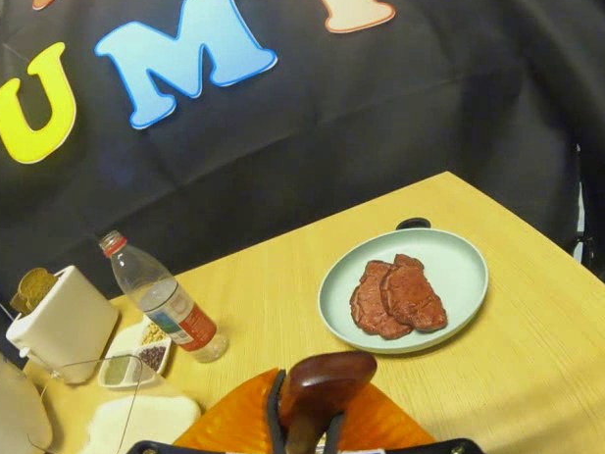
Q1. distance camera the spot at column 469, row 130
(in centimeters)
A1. 61.1 centimeters.

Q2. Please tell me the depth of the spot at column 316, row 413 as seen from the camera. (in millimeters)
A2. 86 millimeters.

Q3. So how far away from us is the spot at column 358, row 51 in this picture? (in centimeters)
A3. 55.8 centimeters.

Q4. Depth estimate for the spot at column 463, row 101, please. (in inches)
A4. 23.0 inches.

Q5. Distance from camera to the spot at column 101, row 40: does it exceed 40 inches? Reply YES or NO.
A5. NO.

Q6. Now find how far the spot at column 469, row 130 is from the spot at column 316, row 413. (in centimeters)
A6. 71.5 centimeters.

